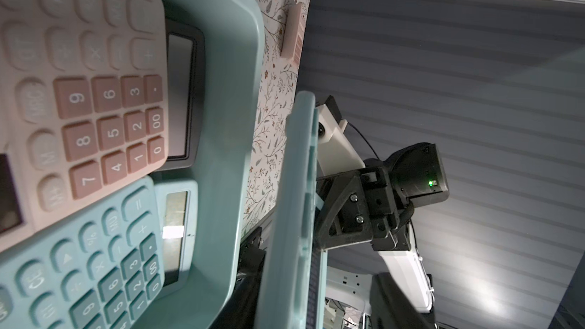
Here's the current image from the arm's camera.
the calculator @ (73, 94) lateral side ... left
EE vertical move in image to aim at the calculator @ (73, 94) ... up
fingertip plane to the calculator @ (73, 94) (millimeters) ... 52
